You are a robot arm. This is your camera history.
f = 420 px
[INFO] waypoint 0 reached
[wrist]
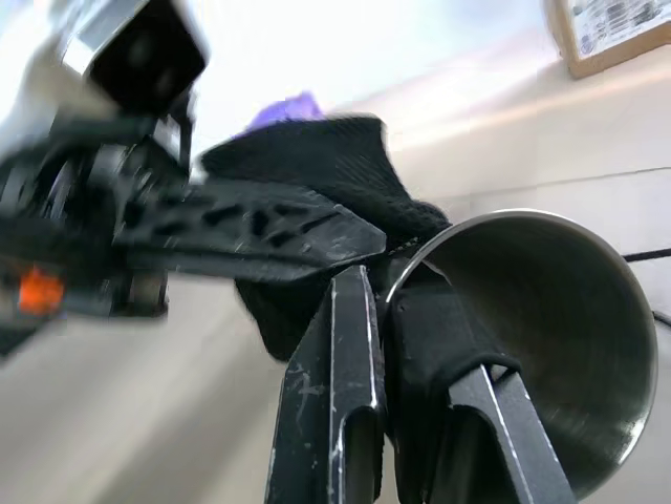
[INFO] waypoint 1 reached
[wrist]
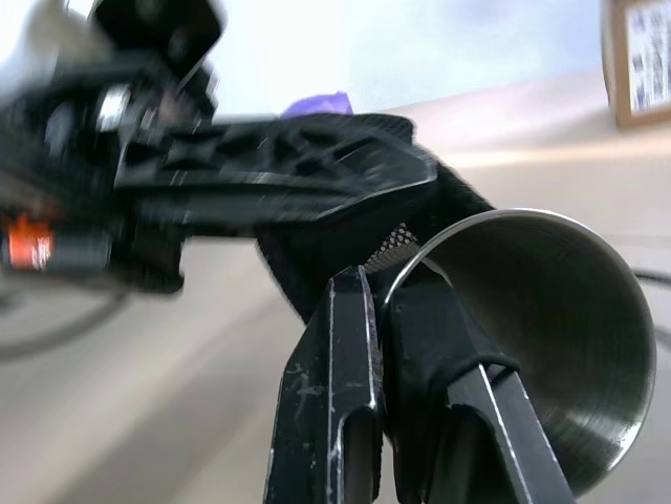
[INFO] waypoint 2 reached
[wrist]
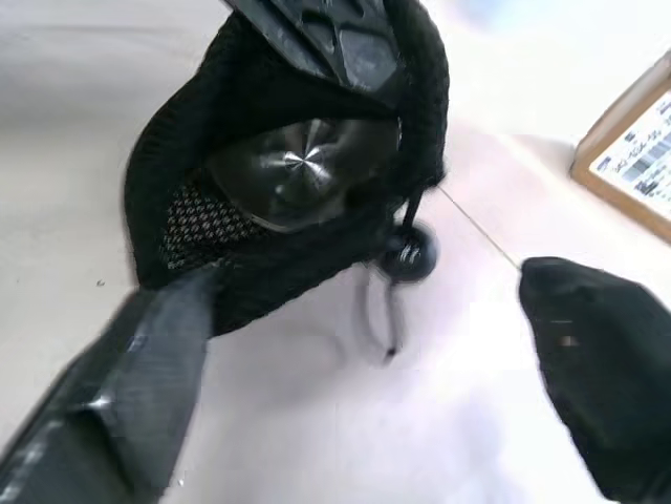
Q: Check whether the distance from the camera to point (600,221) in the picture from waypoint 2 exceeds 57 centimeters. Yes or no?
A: no
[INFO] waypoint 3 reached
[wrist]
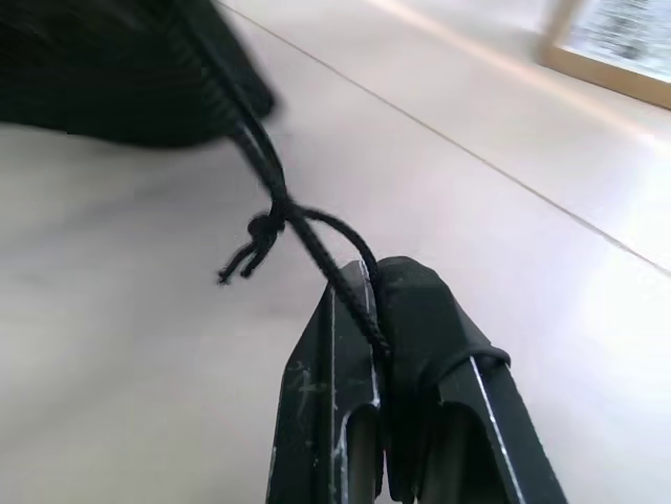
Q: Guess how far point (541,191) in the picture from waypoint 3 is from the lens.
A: approximately 20.8 centimeters
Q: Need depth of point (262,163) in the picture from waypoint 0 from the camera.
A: approximately 13.2 centimeters
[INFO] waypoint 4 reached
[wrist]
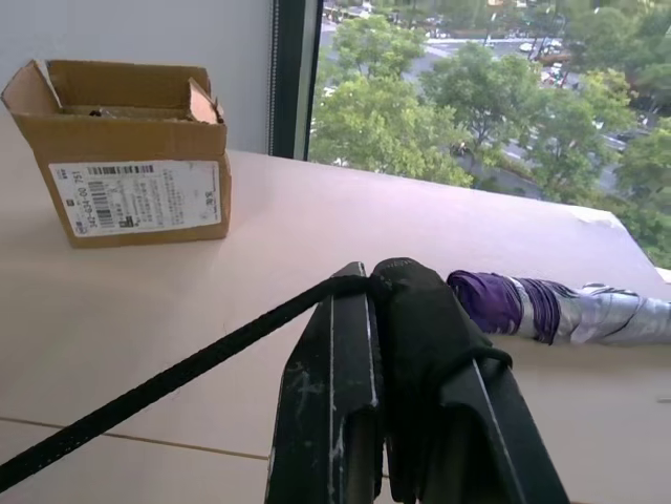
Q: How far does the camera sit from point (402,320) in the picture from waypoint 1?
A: approximately 6.7 centimeters
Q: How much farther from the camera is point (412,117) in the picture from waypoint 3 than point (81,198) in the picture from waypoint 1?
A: 14.4 centimeters
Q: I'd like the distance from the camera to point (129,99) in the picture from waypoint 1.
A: approximately 10.5 centimeters
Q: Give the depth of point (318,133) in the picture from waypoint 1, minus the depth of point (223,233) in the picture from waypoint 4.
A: -28.6 centimeters
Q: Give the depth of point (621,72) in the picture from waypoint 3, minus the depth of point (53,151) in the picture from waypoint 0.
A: 15.4 centimeters
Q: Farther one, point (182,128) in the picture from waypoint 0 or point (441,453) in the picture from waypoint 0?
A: point (182,128) in the picture from waypoint 0
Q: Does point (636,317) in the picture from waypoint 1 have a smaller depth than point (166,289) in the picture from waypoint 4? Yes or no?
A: yes
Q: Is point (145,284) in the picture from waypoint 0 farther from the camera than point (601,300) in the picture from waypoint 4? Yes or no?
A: no
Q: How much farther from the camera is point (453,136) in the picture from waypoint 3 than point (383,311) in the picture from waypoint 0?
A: 15.9 centimeters
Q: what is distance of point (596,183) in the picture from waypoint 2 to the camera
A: approximately 32.0 centimeters
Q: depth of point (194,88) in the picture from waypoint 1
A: approximately 15.0 centimeters
